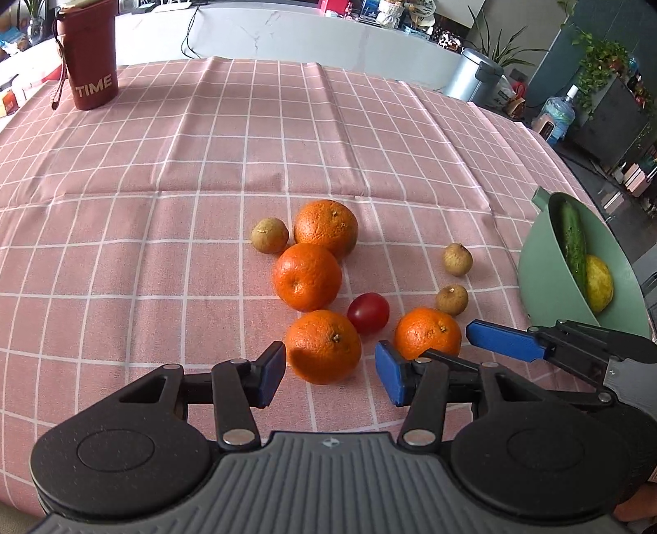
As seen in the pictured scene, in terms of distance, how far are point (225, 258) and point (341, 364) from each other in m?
0.11

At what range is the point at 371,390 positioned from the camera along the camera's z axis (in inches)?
7.27

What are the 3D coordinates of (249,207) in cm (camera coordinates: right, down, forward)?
(-6.4, -4.8, 24.1)

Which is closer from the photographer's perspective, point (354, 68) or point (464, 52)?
point (464, 52)

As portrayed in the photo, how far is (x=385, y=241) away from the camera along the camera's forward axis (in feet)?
0.84

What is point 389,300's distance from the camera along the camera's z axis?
22.5 cm

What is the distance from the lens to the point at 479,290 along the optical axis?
25.4 centimetres

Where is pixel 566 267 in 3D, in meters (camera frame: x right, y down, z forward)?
(0.179, -0.001, 0.181)

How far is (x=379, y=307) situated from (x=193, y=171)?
0.648 ft

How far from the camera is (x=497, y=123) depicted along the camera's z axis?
52.6 centimetres

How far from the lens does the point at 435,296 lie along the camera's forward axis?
9.33 inches

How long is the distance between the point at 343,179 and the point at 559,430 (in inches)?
10.45

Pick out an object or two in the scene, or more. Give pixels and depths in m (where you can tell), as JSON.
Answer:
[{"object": "red tumbler marked TIME", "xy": [87, 53]}, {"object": "colander", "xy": [576, 312], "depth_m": 0.175}, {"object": "red tomato", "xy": [368, 312], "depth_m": 0.193}]

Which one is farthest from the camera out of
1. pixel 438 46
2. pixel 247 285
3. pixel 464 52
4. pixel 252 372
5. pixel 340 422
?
pixel 438 46

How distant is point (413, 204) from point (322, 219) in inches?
4.99

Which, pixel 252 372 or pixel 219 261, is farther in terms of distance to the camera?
pixel 219 261

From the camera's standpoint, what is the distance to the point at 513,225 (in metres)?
0.32

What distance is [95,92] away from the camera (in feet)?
0.86
